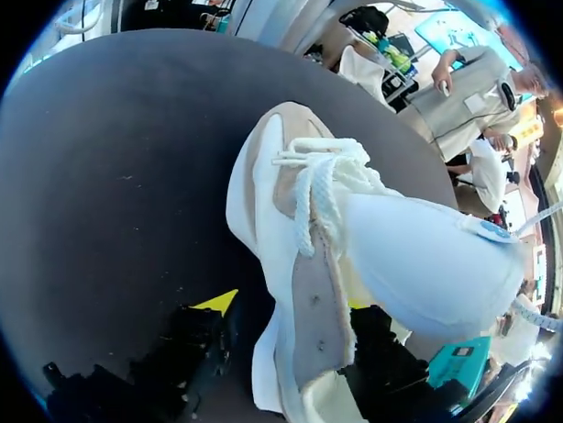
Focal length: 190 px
<question>Compared with the point at 429,113, is the point at 319,72 closer to the camera? True or false?</question>
<answer>True</answer>
<question>Compared with the point at 301,250, is the point at 307,146 closer to the camera? True or false?</question>
<answer>False</answer>
<question>Compared with the point at 193,183, is the point at 148,254 closer to the camera? True or false?</question>
<answer>True</answer>
<question>Work out how far the point at 202,162 is from the camera's viewpoint. Tell me briefly.</question>
<answer>Seen from the camera, the point at 202,162 lies at a depth of 6.5 inches.</answer>
<question>Distance between the point at 319,72 and the point at 193,183 please
Tell me briefly.</question>
<answer>The 3D distance between the point at 319,72 and the point at 193,183 comes to 13.4 inches.</answer>
